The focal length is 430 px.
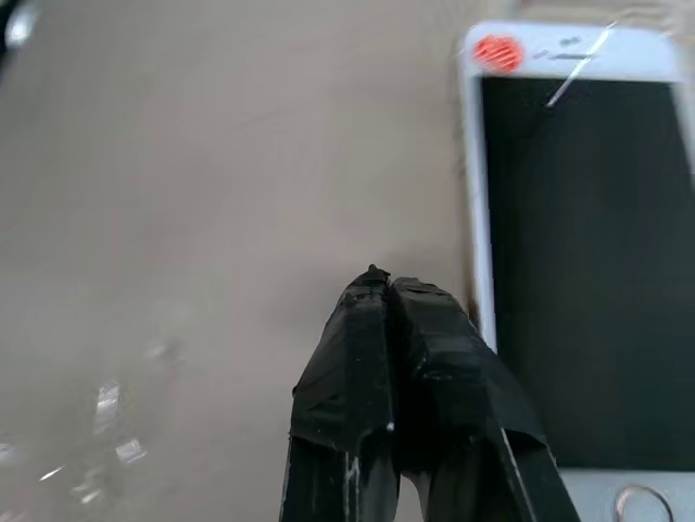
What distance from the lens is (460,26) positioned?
0.413 feet

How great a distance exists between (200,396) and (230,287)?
2.6 centimetres

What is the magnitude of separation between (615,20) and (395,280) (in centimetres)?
10.2

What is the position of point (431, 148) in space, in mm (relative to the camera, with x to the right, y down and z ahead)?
(24, -30, 115)

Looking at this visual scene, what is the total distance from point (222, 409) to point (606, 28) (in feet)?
0.481

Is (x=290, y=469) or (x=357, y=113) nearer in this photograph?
(x=290, y=469)

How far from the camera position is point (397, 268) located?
0.350 feet

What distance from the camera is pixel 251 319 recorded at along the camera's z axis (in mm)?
102

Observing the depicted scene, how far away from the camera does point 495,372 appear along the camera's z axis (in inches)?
2.39

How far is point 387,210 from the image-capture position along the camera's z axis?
111mm

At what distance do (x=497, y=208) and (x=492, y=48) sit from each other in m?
0.050

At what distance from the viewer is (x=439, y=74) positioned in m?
0.121

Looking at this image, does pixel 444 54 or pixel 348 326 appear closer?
pixel 348 326

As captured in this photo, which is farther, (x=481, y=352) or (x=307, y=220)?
(x=307, y=220)

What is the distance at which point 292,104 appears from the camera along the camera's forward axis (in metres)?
0.120

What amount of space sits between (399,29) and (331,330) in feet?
0.322

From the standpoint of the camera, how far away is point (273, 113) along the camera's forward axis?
0.392 feet

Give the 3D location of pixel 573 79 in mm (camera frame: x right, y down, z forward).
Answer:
(66, -51, 120)

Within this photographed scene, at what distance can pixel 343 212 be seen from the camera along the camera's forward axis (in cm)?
11.1

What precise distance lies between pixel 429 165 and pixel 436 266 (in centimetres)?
2.8

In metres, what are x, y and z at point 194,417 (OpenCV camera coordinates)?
(-0.032, 0.034, 0.092)
